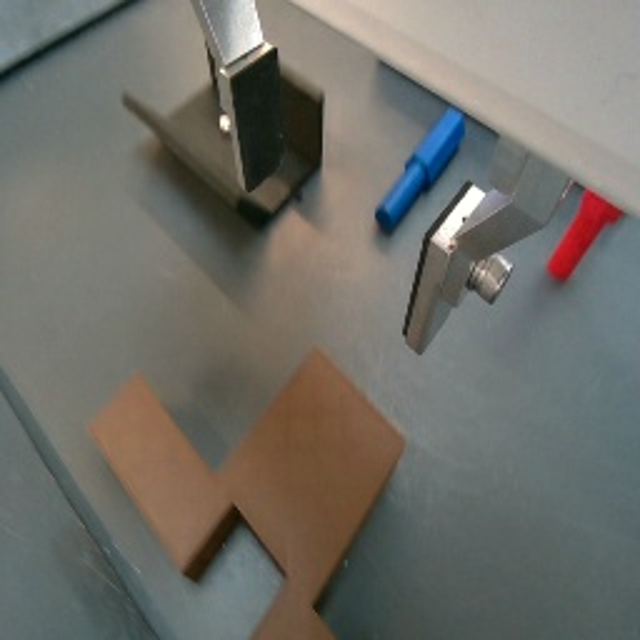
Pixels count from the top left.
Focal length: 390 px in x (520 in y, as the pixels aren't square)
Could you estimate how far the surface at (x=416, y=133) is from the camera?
12.7 inches
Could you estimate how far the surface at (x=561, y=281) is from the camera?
10.4 inches
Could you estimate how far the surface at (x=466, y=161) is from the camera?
12.2 inches
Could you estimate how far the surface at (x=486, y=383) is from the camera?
9.1 inches
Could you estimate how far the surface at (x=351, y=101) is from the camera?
13.4 inches
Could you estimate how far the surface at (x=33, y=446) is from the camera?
8.2 inches
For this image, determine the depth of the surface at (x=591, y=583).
7.4 inches
